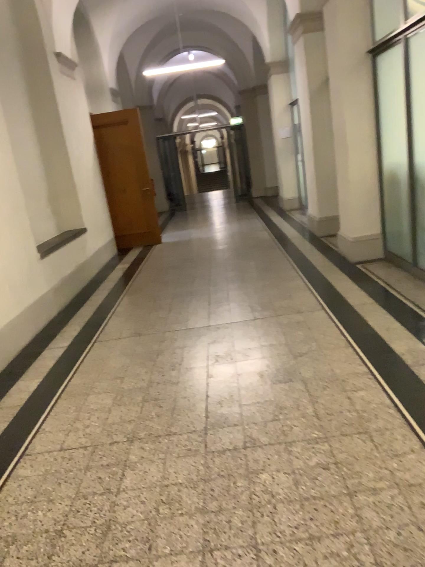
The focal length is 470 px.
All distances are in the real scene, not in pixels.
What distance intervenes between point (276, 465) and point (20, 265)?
322 centimetres

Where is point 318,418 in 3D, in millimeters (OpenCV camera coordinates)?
(554, 719, 2490)

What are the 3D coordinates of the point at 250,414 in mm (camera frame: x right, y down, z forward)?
(204, 734, 2629)

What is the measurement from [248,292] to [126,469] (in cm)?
277

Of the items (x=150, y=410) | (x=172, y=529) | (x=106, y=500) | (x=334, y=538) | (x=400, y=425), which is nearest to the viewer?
(x=334, y=538)

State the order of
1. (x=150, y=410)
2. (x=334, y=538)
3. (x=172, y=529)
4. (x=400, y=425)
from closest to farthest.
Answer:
(x=334, y=538)
(x=172, y=529)
(x=400, y=425)
(x=150, y=410)

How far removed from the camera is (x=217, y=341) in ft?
12.3

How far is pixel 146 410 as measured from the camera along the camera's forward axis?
2842 millimetres

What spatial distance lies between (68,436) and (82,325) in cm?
206

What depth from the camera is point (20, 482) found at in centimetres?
234

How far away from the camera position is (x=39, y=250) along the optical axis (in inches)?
196

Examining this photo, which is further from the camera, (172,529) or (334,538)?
(172,529)

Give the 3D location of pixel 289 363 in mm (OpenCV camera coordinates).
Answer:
(514, 545, 3174)

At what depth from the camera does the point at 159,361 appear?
11.6 ft

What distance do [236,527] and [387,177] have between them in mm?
4042

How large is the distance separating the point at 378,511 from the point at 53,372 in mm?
2587

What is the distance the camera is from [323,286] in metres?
4.72

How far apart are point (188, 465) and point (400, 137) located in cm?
361

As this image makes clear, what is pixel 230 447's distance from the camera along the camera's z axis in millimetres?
2357

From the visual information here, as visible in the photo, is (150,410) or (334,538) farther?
(150,410)

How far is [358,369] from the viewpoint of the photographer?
295 centimetres

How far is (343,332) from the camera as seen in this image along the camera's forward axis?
356cm

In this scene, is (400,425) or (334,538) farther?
(400,425)
